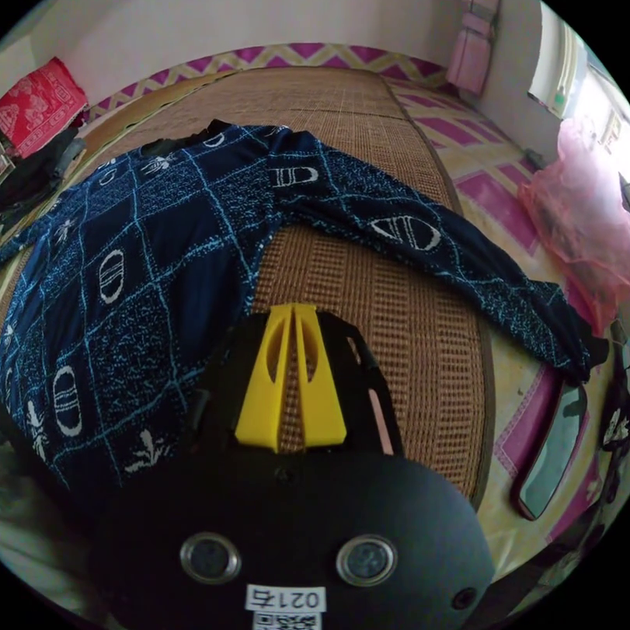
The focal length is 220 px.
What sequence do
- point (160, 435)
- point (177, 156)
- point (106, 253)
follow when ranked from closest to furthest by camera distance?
point (160, 435), point (106, 253), point (177, 156)

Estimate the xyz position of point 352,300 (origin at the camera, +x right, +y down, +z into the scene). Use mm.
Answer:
(41, -16, 237)

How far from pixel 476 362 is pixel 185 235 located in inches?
16.01

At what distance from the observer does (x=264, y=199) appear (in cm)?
28.6

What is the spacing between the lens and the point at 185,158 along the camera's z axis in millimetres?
342

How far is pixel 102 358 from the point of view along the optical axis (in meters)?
0.195

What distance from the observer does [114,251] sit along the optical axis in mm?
251

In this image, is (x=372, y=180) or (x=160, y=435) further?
(x=372, y=180)

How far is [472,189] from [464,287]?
25.1 cm

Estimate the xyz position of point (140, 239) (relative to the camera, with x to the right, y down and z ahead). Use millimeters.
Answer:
(-272, -117, 260)

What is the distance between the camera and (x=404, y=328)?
22.7 cm

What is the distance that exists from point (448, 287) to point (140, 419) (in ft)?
1.292

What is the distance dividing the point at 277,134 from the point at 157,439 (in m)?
0.540

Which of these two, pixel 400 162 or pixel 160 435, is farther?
pixel 400 162

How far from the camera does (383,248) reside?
0.253 meters

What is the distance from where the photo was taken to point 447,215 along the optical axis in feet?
0.909

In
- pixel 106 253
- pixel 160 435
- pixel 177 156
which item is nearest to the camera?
pixel 160 435

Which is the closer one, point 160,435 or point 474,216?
point 160,435

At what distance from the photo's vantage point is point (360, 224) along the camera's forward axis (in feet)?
0.843

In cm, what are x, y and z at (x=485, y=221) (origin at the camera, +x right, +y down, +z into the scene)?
(29.4, -15.4, 28.8)

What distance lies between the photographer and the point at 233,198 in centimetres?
28.7

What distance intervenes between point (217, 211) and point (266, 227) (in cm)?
8.5

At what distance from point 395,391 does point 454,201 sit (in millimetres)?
321
